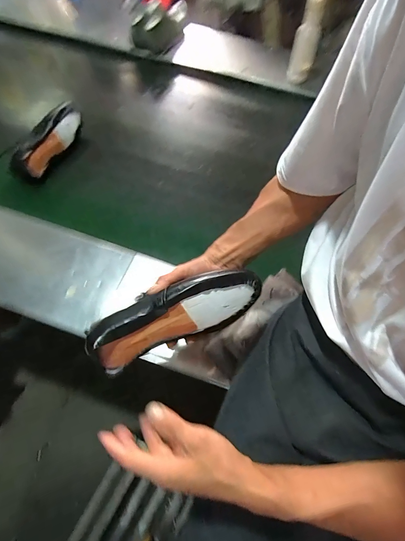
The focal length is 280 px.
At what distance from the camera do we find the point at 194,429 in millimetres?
290

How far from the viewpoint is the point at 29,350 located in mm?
1303

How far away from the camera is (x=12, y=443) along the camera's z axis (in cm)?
113.7

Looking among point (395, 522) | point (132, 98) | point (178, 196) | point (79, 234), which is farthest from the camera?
point (132, 98)

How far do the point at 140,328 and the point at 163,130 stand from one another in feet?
2.685

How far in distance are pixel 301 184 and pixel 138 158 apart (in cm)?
65.6

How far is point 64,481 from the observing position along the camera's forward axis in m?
1.182

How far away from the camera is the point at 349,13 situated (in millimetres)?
1181

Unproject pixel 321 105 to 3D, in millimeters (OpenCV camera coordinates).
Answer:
(128, -171, 318)

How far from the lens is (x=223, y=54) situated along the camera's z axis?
1121mm

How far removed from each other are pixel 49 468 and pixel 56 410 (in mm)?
242

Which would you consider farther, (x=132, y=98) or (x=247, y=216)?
(x=132, y=98)

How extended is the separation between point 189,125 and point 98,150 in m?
0.307

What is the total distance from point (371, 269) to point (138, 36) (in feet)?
3.862

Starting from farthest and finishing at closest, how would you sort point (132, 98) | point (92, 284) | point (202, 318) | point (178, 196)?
point (132, 98) > point (178, 196) > point (92, 284) > point (202, 318)

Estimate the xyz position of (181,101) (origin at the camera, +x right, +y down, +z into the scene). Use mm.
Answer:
(-66, -564, 1054)

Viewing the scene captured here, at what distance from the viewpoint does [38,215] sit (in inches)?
31.10

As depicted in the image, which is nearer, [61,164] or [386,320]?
[386,320]

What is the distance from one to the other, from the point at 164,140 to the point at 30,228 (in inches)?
19.26

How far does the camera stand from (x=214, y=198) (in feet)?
2.753

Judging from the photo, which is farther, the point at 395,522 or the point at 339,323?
the point at 339,323

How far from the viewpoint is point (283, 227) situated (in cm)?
44.8

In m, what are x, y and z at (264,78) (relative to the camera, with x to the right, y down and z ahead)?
(0.223, -0.662, 1.078)
